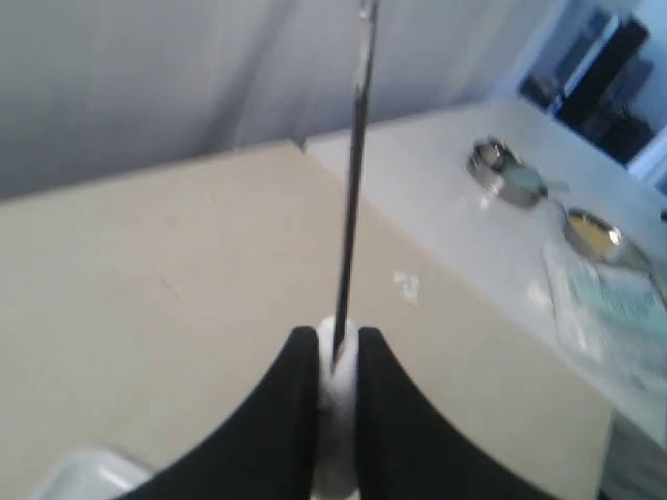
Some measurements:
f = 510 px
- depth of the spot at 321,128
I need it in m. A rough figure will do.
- 1.28 m
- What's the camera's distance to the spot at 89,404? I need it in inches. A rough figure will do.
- 19 in
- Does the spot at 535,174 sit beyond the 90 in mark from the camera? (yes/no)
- No
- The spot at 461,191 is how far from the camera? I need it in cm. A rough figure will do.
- 119 cm
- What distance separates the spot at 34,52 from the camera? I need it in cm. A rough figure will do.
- 66 cm
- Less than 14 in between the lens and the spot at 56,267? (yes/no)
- No
